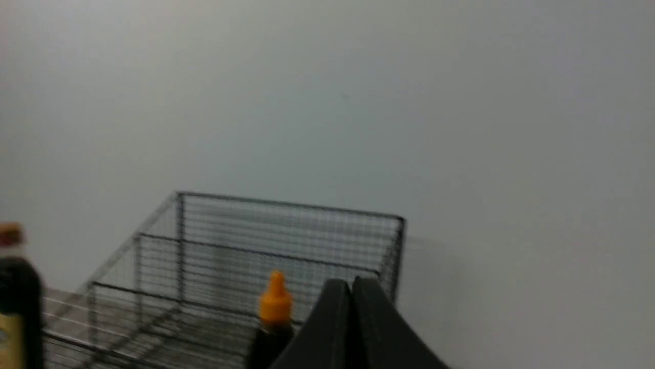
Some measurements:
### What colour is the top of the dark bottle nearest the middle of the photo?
The top of that bottle is orange.

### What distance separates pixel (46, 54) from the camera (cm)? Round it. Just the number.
83

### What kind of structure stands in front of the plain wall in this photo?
A dark wire rack

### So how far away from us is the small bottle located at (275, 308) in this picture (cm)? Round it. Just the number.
46

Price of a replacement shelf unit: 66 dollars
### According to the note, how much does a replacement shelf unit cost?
66 dollars

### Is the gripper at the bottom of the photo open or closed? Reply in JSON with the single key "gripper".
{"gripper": "closed"}

